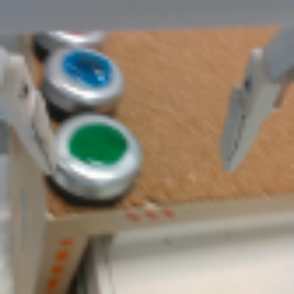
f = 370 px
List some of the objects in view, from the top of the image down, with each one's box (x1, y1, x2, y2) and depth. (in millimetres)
- round silver button: [35, 32, 105, 52]; 339 mm
- round silver button: [42, 49, 122, 112]; 300 mm
- round silver button: [52, 116, 144, 203]; 259 mm

